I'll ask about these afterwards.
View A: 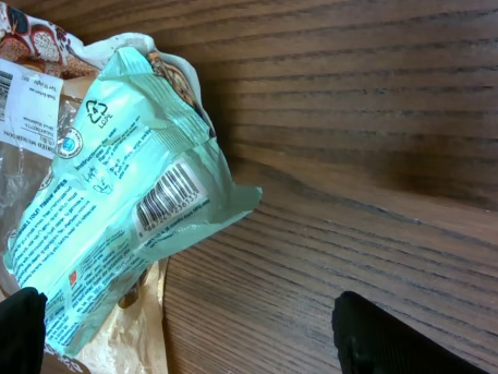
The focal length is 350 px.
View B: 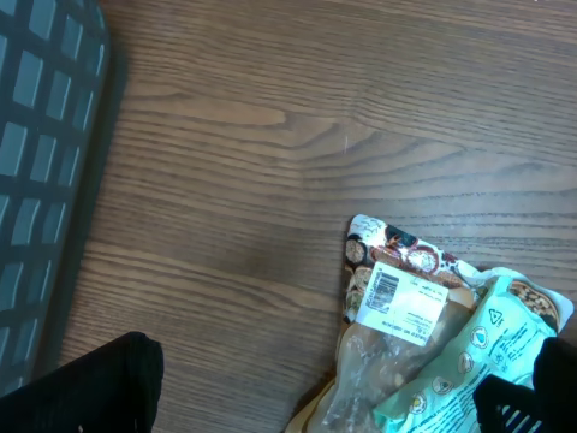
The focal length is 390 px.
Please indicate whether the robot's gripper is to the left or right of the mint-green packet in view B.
left
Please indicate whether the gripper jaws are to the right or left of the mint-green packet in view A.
right
